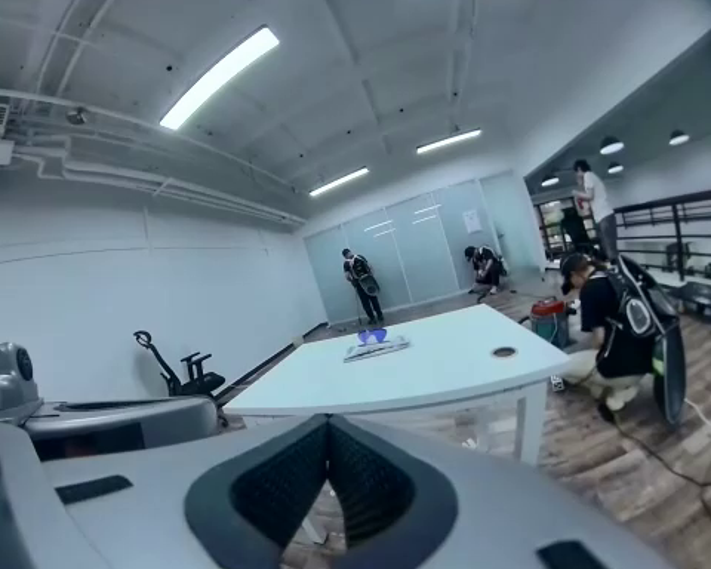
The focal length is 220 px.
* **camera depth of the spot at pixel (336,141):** 4.07 m
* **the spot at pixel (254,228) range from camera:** 4.15 m
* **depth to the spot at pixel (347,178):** 3.99 m
